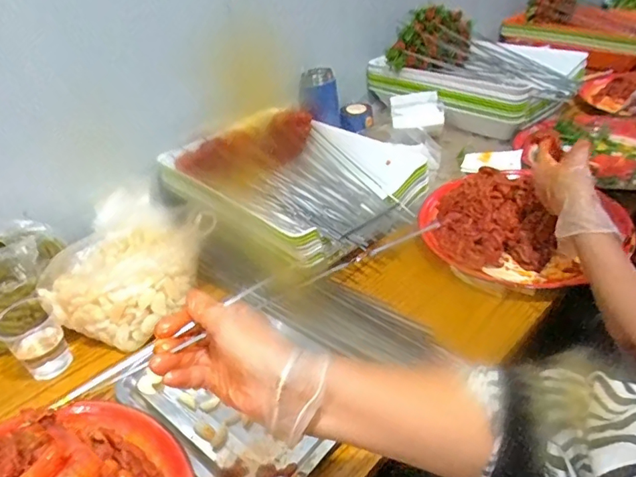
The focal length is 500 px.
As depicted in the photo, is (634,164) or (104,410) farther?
(634,164)

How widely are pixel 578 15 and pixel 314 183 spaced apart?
1.074 metres

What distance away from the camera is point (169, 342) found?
15.22 inches

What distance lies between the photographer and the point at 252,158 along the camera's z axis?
82.0cm

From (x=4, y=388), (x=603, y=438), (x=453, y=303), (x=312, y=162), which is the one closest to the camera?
(x=603, y=438)

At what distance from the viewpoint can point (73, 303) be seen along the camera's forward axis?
0.608 metres

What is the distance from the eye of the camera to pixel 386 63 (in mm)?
1078

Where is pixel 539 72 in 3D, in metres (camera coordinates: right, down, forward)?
(0.462, -0.346, 1.044)

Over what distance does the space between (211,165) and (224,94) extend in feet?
0.623

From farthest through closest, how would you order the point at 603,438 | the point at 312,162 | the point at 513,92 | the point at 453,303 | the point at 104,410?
the point at 513,92
the point at 312,162
the point at 453,303
the point at 104,410
the point at 603,438

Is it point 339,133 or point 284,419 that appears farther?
point 339,133

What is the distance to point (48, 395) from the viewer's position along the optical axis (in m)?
0.590

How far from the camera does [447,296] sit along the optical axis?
0.708 m

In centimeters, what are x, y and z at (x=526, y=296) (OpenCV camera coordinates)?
(26.7, 7.4, 64.3)

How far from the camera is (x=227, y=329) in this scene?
369 mm

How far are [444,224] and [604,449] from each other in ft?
1.507

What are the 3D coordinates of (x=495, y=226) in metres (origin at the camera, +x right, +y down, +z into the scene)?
(0.251, -0.017, 0.713)

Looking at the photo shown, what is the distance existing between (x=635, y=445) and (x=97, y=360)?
1.861ft

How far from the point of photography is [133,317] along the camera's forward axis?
612 mm

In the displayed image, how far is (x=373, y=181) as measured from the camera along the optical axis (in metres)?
0.781

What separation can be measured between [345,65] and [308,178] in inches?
16.13

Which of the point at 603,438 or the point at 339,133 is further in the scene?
the point at 339,133

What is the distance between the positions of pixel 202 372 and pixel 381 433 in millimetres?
143
